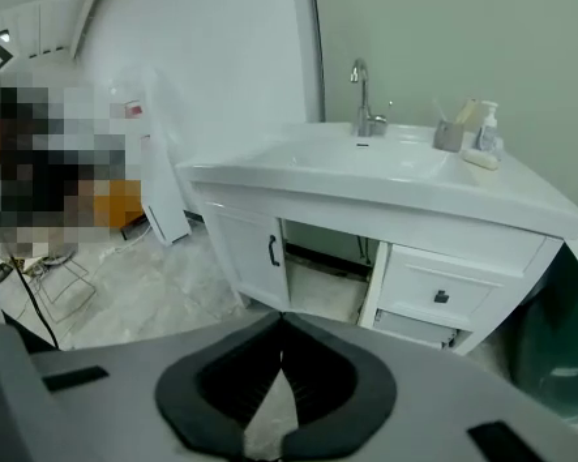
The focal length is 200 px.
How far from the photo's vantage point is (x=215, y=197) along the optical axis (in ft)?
1.97

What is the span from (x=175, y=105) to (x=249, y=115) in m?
0.70

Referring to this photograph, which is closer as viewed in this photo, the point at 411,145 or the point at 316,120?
the point at 411,145

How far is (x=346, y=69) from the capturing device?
27.08 inches

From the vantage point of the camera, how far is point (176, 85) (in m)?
1.01

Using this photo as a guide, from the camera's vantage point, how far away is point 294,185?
40.0cm

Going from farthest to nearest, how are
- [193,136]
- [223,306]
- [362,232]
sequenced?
1. [193,136]
2. [223,306]
3. [362,232]

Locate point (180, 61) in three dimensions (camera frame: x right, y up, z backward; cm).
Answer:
(-67.3, 104.1, -88.3)

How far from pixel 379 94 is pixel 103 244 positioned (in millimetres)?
2674

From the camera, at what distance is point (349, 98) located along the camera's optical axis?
75.9 cm

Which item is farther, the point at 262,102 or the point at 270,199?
the point at 262,102

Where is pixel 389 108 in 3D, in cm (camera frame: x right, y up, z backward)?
(43.2, 51.5, -70.1)

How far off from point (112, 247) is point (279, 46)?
87.27 inches

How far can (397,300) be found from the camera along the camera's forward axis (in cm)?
45.3

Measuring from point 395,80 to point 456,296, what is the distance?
2.651 feet

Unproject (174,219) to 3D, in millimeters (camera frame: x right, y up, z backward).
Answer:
(-967, 86, -1518)

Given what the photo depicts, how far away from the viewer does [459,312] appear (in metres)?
0.37

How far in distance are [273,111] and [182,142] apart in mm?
886

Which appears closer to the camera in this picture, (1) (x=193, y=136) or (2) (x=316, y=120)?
(2) (x=316, y=120)

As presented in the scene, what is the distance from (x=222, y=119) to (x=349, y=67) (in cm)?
72.3

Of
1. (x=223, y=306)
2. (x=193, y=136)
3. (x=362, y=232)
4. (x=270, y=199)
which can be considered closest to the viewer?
(x=362, y=232)

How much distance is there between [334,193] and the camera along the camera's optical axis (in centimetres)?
36.9

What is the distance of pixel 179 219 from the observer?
1.55 meters
